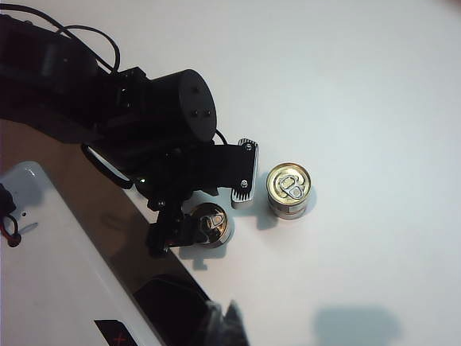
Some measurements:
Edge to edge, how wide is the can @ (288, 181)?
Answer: 5.0cm
